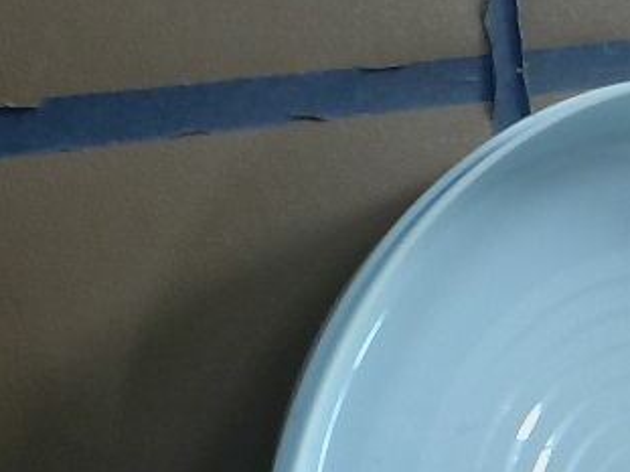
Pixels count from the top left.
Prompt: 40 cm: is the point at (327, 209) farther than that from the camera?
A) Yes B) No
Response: B

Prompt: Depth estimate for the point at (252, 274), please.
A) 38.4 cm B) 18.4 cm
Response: B

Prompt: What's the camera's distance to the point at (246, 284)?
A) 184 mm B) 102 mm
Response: A

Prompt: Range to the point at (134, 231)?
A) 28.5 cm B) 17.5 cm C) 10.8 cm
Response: B

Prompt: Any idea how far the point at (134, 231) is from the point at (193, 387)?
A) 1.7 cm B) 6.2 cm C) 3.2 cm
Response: C

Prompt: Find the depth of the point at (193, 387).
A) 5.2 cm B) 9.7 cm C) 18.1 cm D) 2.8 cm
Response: C

